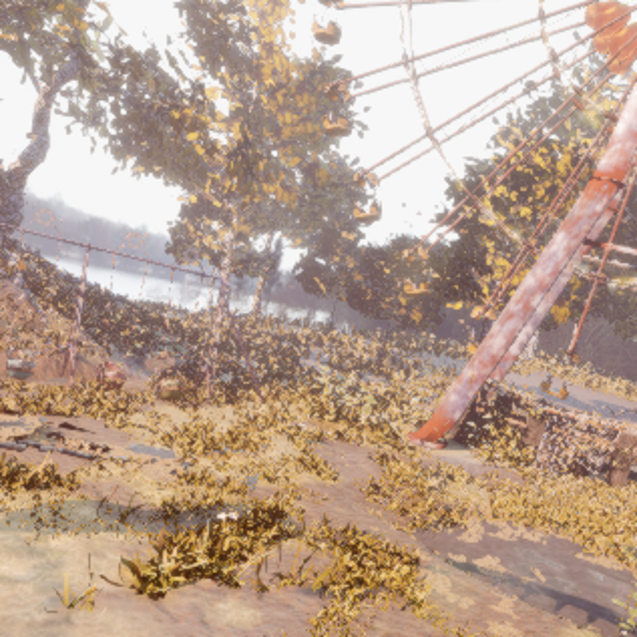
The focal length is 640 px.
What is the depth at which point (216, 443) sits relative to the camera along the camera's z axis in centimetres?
2345

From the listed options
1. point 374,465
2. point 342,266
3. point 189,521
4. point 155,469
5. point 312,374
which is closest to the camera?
point 189,521

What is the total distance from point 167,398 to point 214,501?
15.3 metres

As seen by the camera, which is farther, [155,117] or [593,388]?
[593,388]

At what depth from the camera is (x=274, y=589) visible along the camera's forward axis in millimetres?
12885

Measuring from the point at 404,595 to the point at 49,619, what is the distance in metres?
6.98

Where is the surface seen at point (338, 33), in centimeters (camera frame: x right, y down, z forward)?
(165, -1669, 4203)

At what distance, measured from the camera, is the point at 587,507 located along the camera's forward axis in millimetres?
25665

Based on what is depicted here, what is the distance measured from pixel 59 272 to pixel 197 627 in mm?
36175

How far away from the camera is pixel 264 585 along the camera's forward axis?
41.4 feet

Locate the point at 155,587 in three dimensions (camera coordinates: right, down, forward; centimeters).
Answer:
(-296, 503, 1197)

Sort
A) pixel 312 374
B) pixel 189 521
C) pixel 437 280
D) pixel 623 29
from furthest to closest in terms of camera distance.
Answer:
pixel 437 280, pixel 312 374, pixel 623 29, pixel 189 521

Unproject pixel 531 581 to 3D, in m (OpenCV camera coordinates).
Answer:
(6.17, 7.66, 17.10)

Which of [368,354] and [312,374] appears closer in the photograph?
[312,374]

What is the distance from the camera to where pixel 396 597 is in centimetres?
1341

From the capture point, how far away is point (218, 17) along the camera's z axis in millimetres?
64753

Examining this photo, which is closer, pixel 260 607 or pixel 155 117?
pixel 260 607

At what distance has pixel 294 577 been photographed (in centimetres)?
1319

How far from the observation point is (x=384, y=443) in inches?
1162

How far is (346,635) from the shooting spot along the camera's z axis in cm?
1137

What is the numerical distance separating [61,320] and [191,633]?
2934 cm

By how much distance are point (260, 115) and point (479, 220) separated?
2192 cm

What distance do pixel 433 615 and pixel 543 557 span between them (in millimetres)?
8722
